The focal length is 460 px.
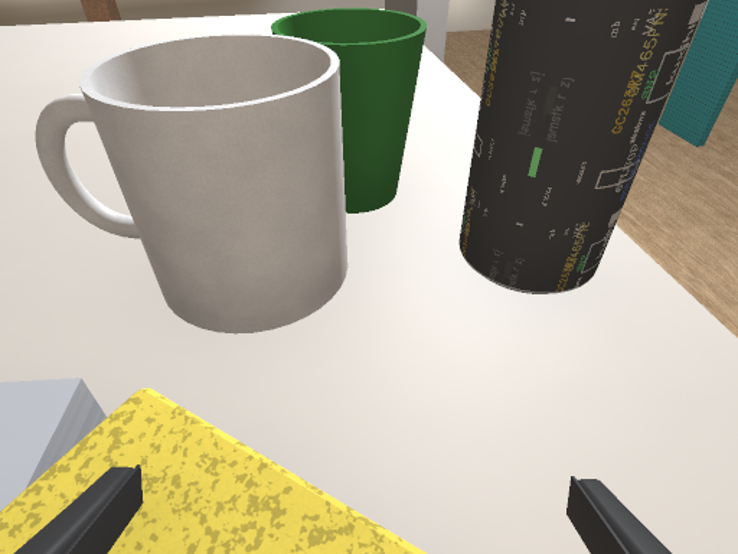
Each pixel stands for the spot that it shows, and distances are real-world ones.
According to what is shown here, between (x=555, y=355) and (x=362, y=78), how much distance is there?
0.143 meters

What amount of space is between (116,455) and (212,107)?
9.5cm

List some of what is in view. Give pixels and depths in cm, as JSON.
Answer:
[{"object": "can", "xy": [565, 132], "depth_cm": 15.8}, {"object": "mug", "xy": [218, 172], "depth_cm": 14.5}, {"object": "cup", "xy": [368, 91], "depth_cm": 21.1}]

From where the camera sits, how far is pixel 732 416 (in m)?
0.162

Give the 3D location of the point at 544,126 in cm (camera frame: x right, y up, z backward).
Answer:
(6.0, 5.2, -16.0)

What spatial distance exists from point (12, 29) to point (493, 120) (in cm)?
69.9

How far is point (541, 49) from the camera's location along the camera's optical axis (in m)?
0.148

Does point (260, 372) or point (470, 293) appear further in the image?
point (470, 293)

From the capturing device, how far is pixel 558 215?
17.8 cm

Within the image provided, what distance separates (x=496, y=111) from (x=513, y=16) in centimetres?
3.1

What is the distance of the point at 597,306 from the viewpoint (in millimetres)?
204

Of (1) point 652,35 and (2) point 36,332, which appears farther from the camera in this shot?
(2) point 36,332

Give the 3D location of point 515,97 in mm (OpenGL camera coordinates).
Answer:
(51, 63, -162)

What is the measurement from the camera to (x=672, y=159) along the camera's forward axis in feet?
7.774

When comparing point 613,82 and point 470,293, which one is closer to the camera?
point 613,82

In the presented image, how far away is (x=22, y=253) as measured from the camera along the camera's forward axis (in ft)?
0.770

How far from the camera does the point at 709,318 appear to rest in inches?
7.81

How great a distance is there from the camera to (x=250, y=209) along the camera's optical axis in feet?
0.512
